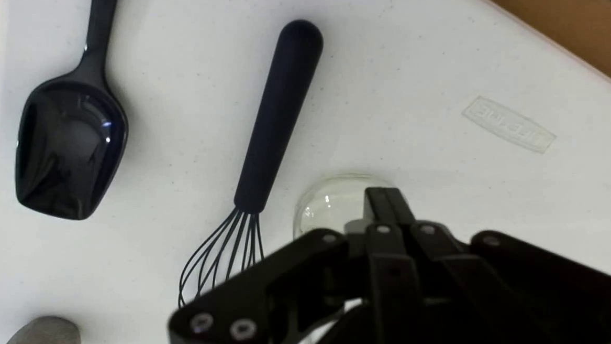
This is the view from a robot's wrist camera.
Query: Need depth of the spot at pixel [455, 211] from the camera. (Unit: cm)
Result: 30.8 cm, roughly.
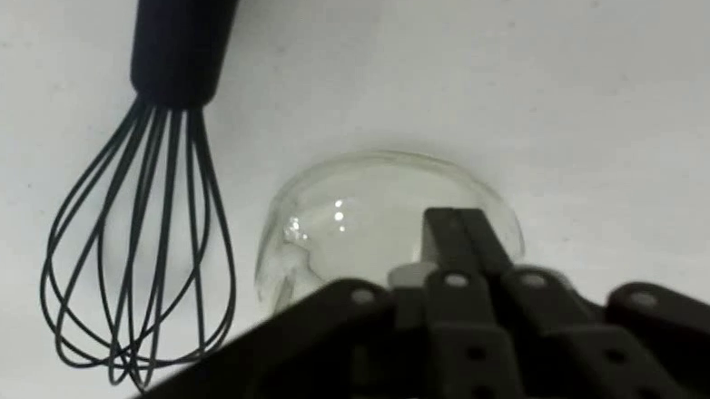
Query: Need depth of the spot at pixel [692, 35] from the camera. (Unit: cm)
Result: 18.1 cm, roughly.
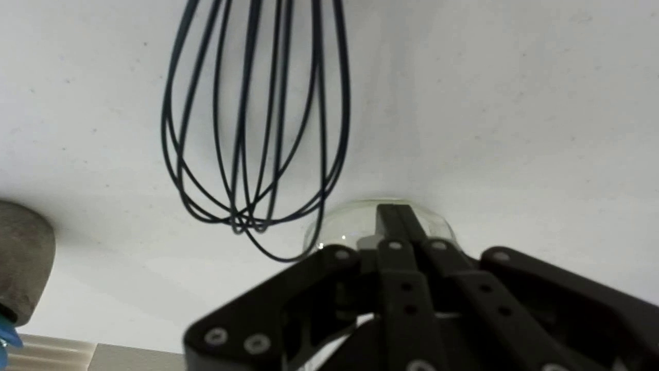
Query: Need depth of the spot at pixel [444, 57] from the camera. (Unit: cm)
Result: 13.4 cm, roughly.
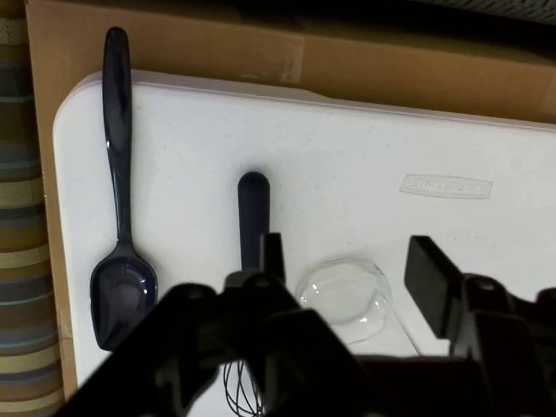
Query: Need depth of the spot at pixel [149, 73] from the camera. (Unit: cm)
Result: 32.2 cm, roughly.
